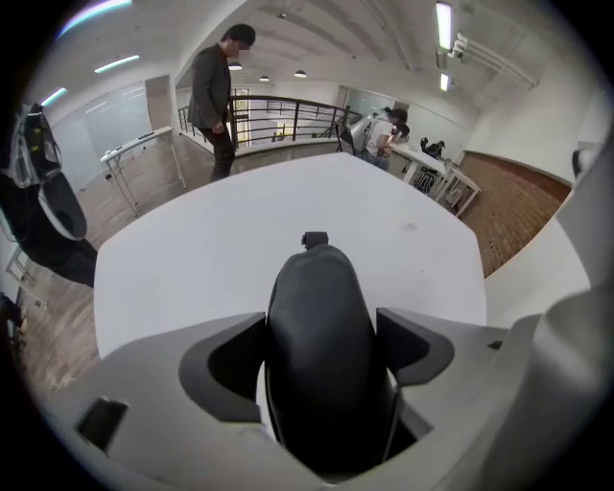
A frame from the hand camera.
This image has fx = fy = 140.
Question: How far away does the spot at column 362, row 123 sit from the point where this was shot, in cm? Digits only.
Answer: 114.2

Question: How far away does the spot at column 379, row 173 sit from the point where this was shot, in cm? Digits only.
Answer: 46.2

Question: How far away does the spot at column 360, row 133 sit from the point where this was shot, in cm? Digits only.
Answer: 118.7

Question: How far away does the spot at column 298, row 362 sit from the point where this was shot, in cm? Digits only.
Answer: 7.4

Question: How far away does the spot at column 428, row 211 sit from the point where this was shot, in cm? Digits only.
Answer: 35.8

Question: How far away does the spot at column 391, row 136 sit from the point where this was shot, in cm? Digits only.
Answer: 111.9

